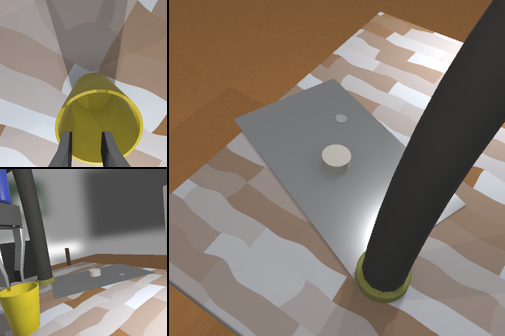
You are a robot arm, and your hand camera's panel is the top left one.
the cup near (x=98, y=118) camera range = 24.8 centimeters
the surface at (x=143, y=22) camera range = 23.1 centimeters
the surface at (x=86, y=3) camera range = 22.3 centimeters
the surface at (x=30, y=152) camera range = 30.3 centimeters
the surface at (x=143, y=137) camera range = 29.3 centimeters
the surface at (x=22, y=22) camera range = 23.1 centimeters
